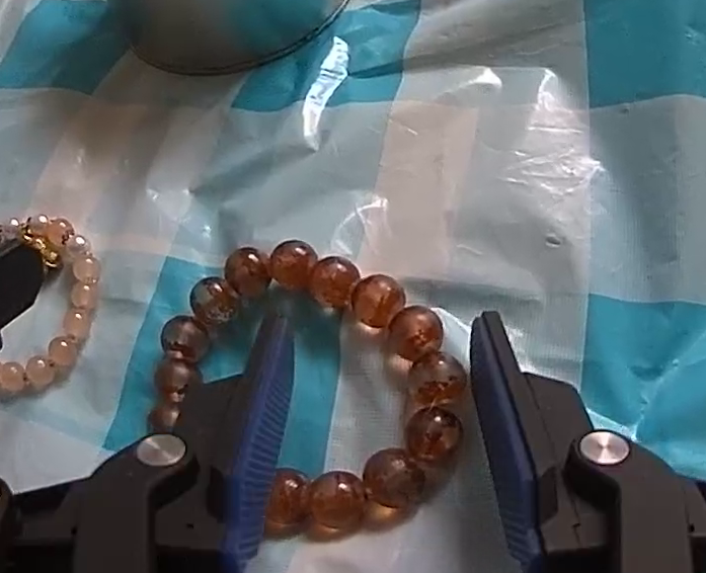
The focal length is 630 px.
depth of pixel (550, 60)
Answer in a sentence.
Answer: The camera is separated from pixel (550, 60) by 0.167 meters.
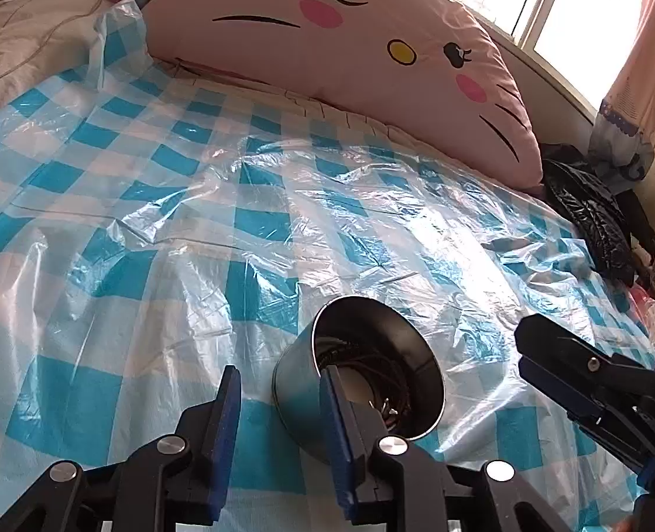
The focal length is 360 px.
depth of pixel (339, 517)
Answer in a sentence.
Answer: The camera is separated from pixel (339, 517) by 0.163 meters.
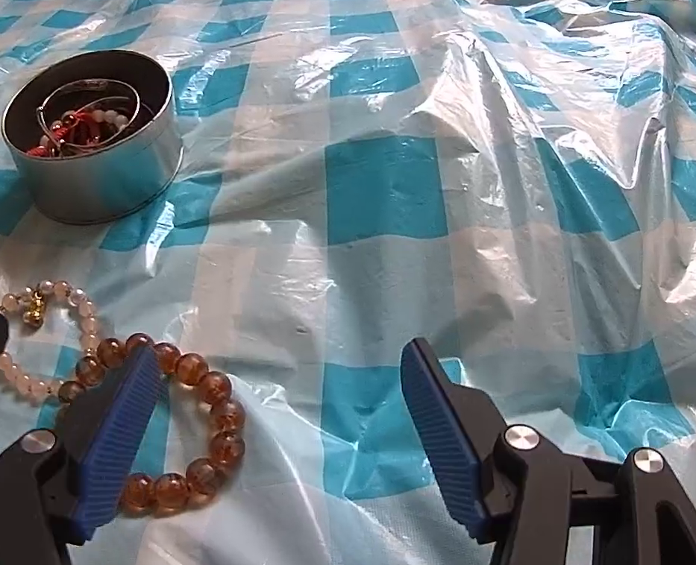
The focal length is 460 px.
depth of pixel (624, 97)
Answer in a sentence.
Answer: The camera is separated from pixel (624, 97) by 0.271 meters.
